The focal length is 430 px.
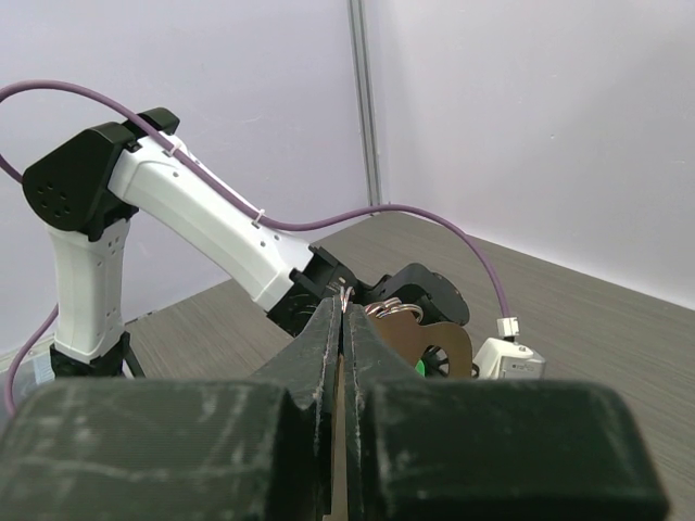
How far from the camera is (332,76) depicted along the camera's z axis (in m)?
0.993

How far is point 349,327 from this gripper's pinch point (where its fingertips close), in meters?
0.035

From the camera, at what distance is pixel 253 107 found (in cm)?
90.3

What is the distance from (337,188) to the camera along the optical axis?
1112 mm

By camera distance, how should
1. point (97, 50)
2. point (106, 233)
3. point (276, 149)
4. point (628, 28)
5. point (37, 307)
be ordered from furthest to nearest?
point (276, 149) → point (37, 307) → point (97, 50) → point (628, 28) → point (106, 233)

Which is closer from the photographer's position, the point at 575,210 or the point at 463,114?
the point at 575,210

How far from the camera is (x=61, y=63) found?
682 millimetres

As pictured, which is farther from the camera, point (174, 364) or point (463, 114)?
point (463, 114)

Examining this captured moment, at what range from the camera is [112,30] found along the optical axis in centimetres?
70.9

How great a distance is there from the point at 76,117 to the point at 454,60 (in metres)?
0.701

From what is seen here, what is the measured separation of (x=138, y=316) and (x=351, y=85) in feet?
2.367

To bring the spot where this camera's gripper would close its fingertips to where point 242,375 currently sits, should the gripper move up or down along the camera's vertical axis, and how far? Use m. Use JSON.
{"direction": "down", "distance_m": 0.158}

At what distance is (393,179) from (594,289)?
0.564 meters

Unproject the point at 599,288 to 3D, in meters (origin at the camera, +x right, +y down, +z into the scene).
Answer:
(0.434, 0.049, 0.730)

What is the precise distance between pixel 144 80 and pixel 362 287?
624mm

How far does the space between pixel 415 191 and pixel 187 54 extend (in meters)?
0.590

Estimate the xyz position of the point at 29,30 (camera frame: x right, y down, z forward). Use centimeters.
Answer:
(-49.1, -35.3, 64.9)

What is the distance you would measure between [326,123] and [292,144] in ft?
0.342

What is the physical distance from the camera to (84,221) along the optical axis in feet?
1.210

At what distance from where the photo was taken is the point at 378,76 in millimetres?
1014

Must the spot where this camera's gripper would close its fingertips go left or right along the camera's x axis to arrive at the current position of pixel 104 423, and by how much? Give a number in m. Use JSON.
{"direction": "left", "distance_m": 0.016}

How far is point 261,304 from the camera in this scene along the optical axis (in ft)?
1.245

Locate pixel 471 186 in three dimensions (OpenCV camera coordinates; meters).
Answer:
(0.268, -0.162, 0.928)

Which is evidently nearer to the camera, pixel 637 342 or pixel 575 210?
pixel 637 342

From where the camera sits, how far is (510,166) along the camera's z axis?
2.726ft

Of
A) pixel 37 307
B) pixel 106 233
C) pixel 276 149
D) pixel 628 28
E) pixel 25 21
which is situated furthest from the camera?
pixel 276 149

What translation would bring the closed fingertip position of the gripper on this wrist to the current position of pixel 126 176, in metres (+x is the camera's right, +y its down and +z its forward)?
(-0.183, -0.088, 0.204)
